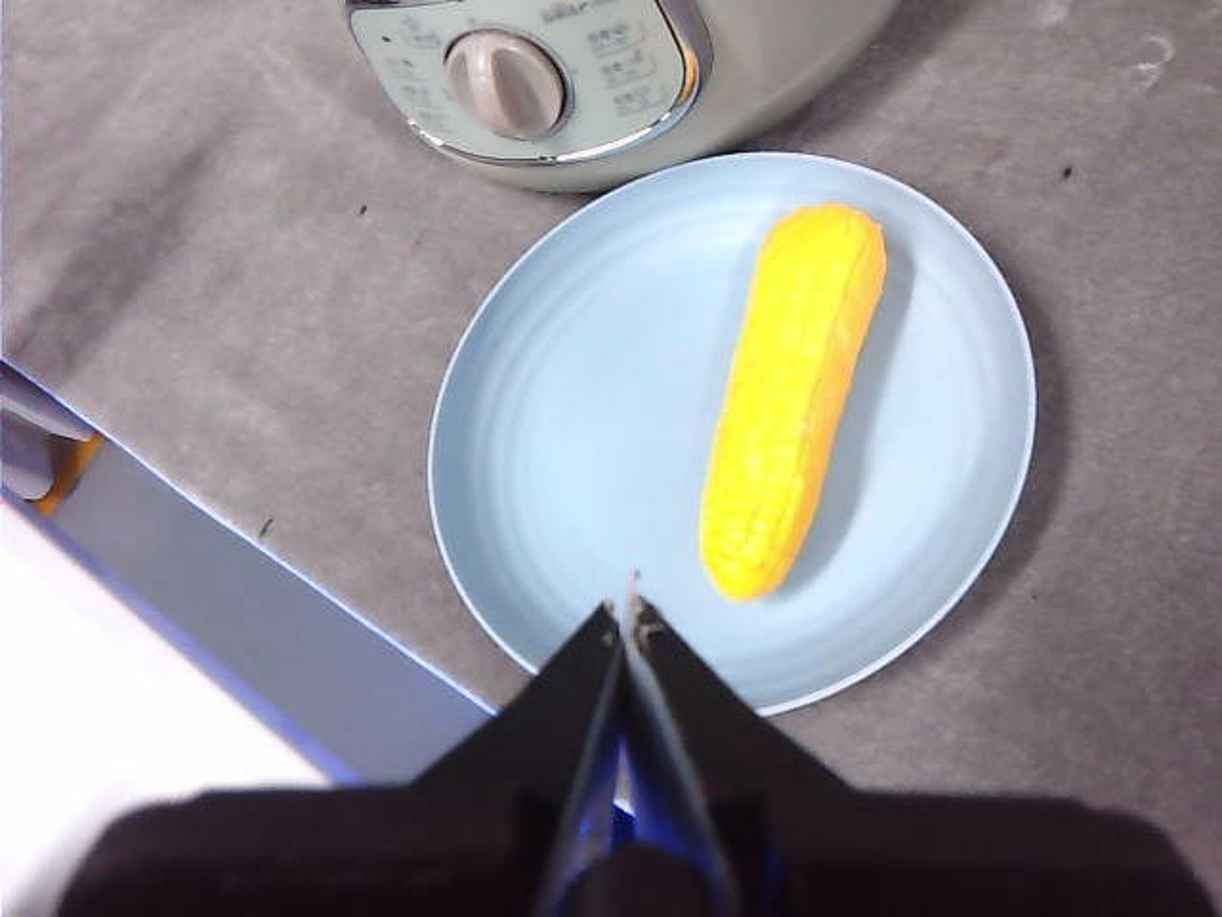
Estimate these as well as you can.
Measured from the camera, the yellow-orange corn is 10.0 in away.
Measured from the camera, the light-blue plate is 12.7 in away.
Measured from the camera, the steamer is 10.8 in away.
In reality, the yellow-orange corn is 1.4 in wide.
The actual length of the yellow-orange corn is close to 5.1 in.
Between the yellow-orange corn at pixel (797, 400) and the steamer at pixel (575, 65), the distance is 5.0 in.
